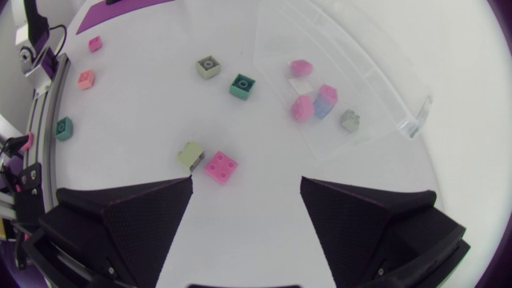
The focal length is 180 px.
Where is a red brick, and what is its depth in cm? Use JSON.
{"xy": [220, 166], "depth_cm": 22.3}
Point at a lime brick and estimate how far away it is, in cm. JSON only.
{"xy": [190, 154], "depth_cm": 20.9}
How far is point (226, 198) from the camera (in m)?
0.23
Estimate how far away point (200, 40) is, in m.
0.34
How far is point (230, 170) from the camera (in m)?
0.22
